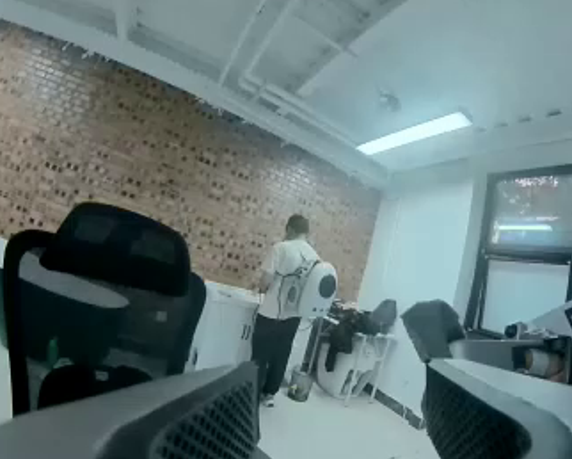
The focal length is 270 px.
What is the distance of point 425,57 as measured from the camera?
1.66 meters

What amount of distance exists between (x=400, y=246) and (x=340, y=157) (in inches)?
50.32

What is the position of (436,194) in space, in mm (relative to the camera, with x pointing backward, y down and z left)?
(-2645, -401, -1642)

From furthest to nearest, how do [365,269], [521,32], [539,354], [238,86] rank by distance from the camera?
[365,269], [238,86], [521,32], [539,354]

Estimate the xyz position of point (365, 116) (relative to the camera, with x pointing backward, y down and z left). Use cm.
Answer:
(-258.6, -118.8, -78.5)

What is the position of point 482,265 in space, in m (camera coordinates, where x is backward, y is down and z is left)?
(-2.166, 0.360, -1.908)

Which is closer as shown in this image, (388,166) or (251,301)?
(251,301)

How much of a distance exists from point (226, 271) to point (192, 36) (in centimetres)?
229.1

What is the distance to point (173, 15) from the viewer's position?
6.712ft

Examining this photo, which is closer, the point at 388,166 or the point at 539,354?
the point at 539,354

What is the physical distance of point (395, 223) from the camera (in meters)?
3.08

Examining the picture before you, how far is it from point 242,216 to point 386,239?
1738 millimetres

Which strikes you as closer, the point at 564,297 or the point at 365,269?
the point at 564,297

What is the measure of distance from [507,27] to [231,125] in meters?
2.50

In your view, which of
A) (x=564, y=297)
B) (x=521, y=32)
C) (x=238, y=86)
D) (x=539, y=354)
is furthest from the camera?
(x=238, y=86)

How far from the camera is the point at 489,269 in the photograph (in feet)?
7.07

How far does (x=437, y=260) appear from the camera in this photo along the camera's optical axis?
2.39 m

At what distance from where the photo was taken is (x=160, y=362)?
0.69 meters

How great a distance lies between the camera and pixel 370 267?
10.650ft

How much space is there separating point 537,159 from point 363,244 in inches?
88.11

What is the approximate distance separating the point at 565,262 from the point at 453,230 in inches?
43.18

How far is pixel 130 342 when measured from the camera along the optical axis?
25.32 inches

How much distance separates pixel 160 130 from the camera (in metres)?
2.44
